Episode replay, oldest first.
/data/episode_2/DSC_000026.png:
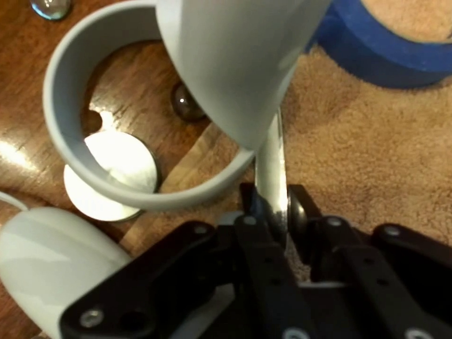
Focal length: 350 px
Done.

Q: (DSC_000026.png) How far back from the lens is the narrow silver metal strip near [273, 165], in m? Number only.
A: 0.161
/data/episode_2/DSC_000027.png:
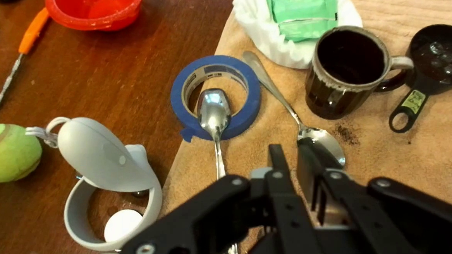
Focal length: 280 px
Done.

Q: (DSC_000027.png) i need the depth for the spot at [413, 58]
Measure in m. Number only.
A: 0.353
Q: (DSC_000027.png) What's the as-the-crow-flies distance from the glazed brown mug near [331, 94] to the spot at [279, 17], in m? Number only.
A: 0.153
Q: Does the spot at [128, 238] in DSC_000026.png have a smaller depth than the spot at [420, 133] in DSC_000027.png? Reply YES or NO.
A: YES
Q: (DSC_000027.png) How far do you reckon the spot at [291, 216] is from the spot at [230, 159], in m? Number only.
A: 0.241
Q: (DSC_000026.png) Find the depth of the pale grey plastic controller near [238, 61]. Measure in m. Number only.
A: 0.106
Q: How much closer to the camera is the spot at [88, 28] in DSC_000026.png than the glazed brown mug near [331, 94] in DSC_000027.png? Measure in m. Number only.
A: 0.136
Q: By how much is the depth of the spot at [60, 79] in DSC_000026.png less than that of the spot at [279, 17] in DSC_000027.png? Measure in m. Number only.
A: 0.233
